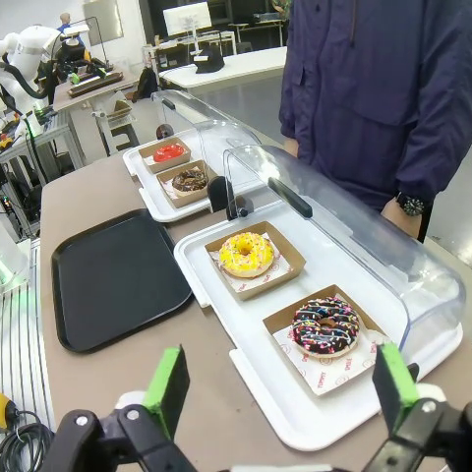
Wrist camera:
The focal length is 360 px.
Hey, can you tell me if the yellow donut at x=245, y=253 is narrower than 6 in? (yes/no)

yes

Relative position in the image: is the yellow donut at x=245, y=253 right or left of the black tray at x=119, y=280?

right

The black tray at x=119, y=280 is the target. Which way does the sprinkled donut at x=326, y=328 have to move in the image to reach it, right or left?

left

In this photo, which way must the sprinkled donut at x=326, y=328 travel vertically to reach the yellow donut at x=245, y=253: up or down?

up

